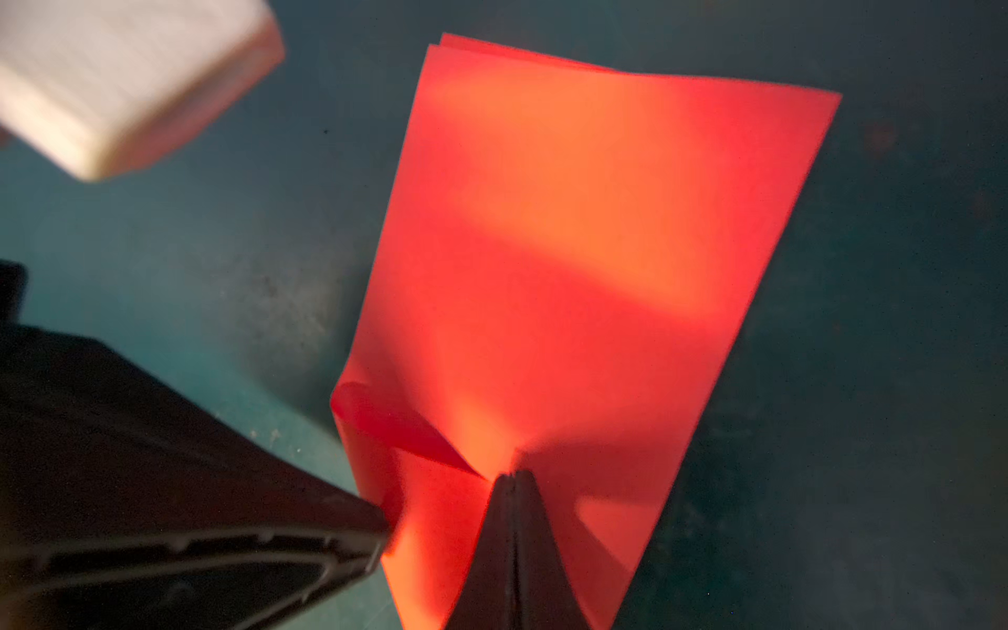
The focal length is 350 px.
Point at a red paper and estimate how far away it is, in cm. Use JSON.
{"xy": [596, 193], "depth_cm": 8.7}
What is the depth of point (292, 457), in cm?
12.7
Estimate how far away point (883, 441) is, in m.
0.071
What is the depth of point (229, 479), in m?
0.069
